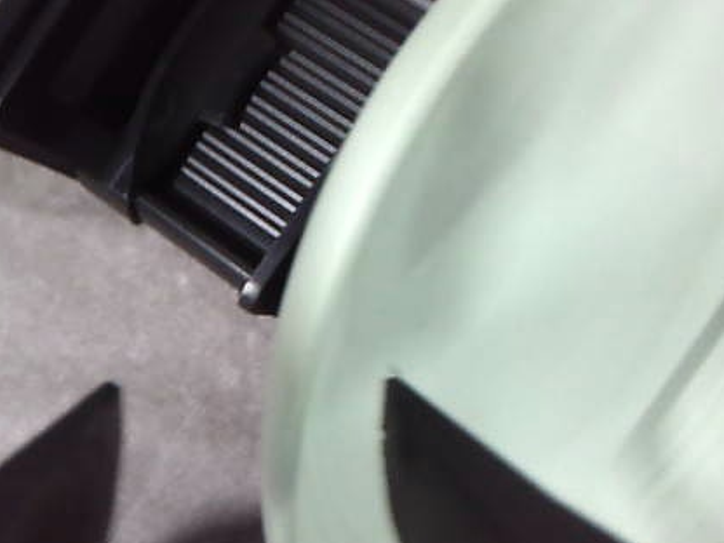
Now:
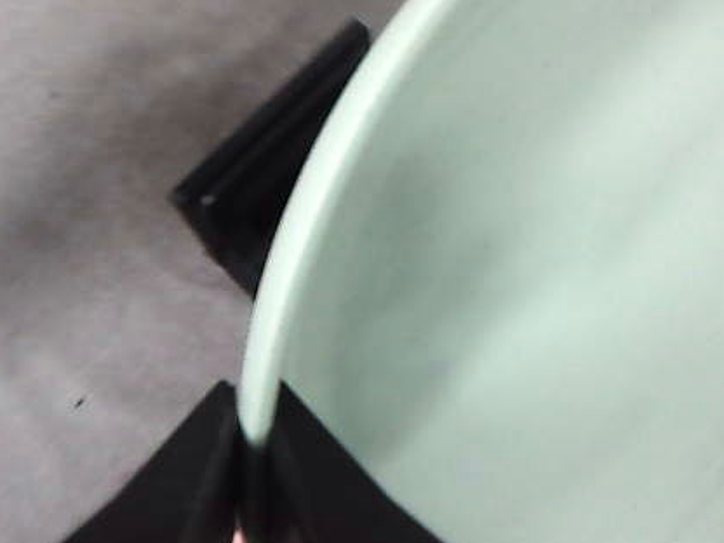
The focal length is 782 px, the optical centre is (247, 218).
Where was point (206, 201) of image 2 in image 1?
out of view
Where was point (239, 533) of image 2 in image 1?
on the gripper
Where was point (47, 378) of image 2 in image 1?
out of view
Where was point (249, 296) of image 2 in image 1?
[129, 218]
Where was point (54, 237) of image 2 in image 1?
out of view
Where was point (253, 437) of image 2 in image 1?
moved
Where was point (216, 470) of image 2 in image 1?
on the gripper
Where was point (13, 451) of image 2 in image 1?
out of view
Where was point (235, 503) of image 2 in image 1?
on the gripper
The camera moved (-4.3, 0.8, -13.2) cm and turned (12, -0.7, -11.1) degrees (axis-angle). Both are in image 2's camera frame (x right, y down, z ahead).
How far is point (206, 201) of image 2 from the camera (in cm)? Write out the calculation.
Match in image 1: out of view, so can't triangulate
Depth by eye ~ 33.4 cm
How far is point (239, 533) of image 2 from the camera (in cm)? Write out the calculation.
Match in image 1: it moves with the camera, so can't triangulate
Depth by eye ~ 11.3 cm
